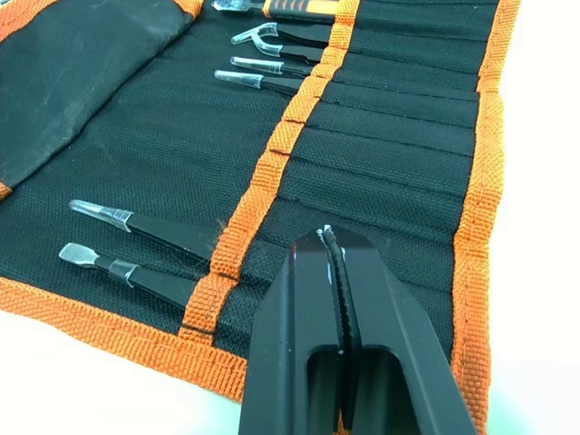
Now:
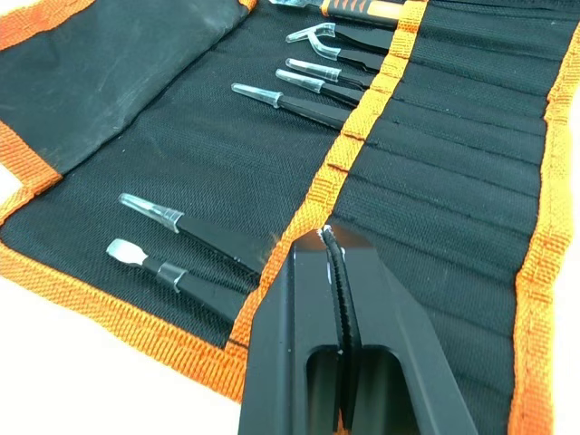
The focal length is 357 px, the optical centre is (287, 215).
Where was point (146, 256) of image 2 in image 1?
[98, 256]
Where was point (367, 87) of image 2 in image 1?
[308, 74]
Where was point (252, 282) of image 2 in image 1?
[202, 269]
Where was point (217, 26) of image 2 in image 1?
[162, 33]
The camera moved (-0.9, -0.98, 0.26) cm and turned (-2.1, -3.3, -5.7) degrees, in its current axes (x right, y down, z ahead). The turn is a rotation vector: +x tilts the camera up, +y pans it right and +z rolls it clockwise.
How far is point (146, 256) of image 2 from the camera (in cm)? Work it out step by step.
Same point in image 1: (98, 256)
Lens distortion: small
Corrected for the turn = (98, 256) rotated by (2.1, 3.3, 5.7) degrees = (122, 224)
Shift in y = 224 − 256 = -32 px
Pixels from centre = 224 − 215 = 9 px
Depth = (focal length × move down − pixels from centre × move ahead) ÷ shift = (357 × (-0.98) − 9 × 0.26) ÷ (-32) = (-349.86 − 2.34) ÷ (-32) = -352.2 ÷ (-32) = 11.0 cm
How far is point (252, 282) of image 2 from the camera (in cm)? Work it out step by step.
Same point in image 1: (202, 269)
Lens distortion: small
Corrected for the turn = (202, 269) rotated by (2.1, 3.3, 5.7) degrees = (220, 248)
Shift in y = 248 − 282 = -34 px
Pixels from centre = 248 − 215 = 33 px
Depth = (focal length × move down − pixels from centre × move ahead) ÷ shift = (357 × (-0.98) − 33 × 0.26) ÷ (-34) = (-349.86 − 8.58) ÷ (-34) = -358.44 ÷ (-34) = 10.5 cm
